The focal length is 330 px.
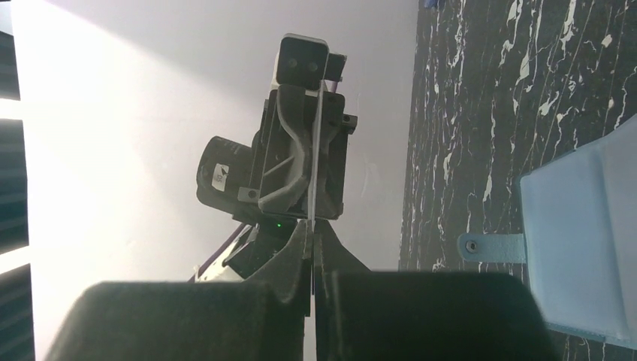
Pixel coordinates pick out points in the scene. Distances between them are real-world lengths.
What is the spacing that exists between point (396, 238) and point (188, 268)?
1.666 ft

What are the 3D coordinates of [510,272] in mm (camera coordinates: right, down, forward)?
(154, 72, 261)

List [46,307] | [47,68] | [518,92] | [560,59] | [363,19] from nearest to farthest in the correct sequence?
[560,59]
[518,92]
[363,19]
[47,68]
[46,307]

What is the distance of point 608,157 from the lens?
0.159 meters

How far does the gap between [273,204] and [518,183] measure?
0.194 m

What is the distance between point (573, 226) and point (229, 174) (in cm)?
27.0

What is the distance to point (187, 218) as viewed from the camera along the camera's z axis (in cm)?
78.1

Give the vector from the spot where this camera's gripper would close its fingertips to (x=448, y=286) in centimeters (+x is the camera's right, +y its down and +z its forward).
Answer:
(2.1, -0.7, -11.6)

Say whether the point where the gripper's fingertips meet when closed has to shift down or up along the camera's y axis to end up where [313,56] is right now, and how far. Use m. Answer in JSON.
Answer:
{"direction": "up", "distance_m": 0.127}

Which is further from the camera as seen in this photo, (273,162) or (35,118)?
(35,118)

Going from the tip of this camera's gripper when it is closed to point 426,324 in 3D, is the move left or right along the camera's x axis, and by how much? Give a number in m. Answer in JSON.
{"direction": "right", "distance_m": 0.018}

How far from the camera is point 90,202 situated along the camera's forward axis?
79.4 centimetres

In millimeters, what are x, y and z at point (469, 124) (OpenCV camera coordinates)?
(167, -66, 360)

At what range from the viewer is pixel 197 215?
77.7cm

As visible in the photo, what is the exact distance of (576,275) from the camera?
7.33 inches

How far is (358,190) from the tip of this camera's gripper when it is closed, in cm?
61.1

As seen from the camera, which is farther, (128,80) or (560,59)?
(128,80)

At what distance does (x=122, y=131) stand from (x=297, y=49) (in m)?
0.663

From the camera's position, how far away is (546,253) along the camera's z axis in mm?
212

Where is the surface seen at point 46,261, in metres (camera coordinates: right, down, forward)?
(-0.701, 0.199, 0.829)

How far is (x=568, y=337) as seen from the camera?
19.3cm

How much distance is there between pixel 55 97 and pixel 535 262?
0.975 meters

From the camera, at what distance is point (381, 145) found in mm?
735

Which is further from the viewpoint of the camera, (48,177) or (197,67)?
(48,177)

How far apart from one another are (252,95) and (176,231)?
0.374m

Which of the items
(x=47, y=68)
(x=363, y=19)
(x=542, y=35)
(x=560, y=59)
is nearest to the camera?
(x=560, y=59)

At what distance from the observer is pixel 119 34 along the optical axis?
0.732m
